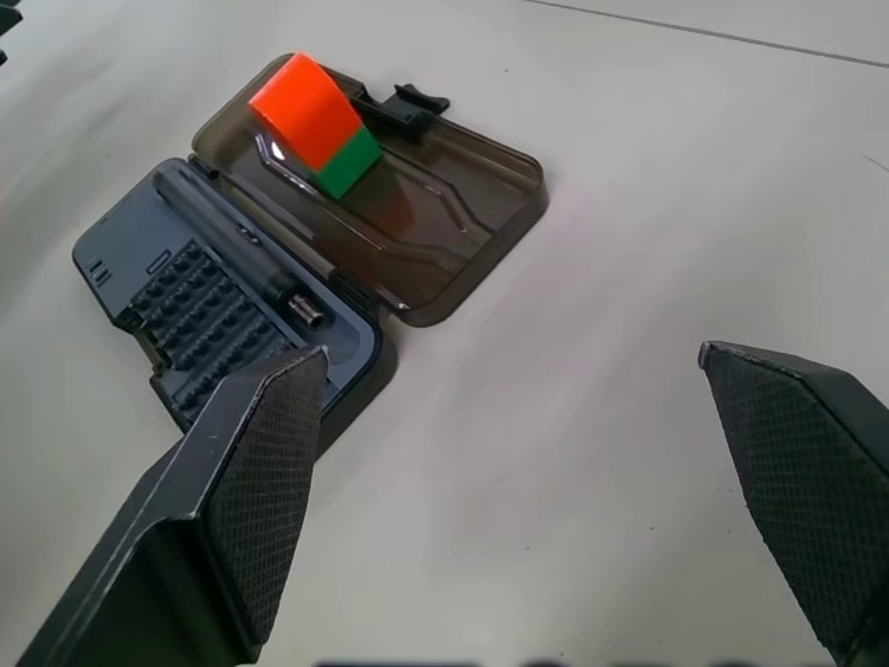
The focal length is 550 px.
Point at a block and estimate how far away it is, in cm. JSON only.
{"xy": [300, 104], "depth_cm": 23.3}
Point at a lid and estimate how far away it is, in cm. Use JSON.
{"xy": [452, 198], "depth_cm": 23.7}
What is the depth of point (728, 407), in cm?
9.5
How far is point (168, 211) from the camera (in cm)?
28.0
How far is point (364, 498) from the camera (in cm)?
18.8
